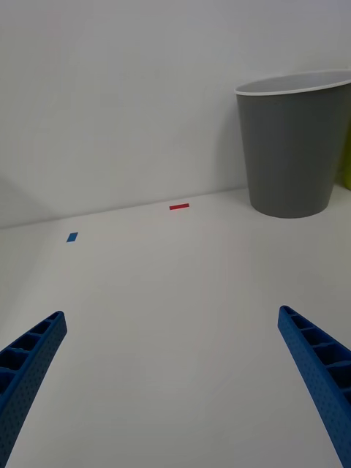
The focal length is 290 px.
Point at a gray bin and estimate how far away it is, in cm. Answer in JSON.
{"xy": [296, 146], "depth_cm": 45.3}
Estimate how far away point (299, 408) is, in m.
0.265
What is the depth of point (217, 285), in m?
0.419
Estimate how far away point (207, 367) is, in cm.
31.1
